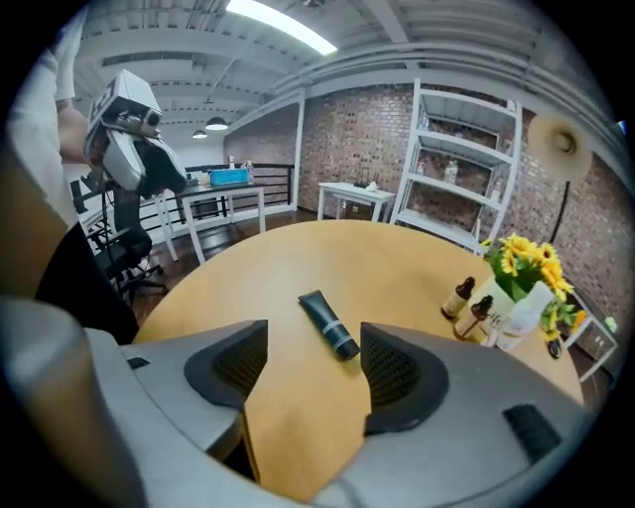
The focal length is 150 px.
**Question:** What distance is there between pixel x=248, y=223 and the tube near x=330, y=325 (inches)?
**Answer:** 104 in

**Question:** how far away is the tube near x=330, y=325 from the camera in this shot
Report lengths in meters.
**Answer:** 0.17 m

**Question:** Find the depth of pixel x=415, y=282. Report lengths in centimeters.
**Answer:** 28 cm

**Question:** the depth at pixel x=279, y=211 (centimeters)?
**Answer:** 314 cm

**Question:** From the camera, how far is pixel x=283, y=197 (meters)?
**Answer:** 3.32 m

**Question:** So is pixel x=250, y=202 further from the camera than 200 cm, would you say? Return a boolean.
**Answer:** true

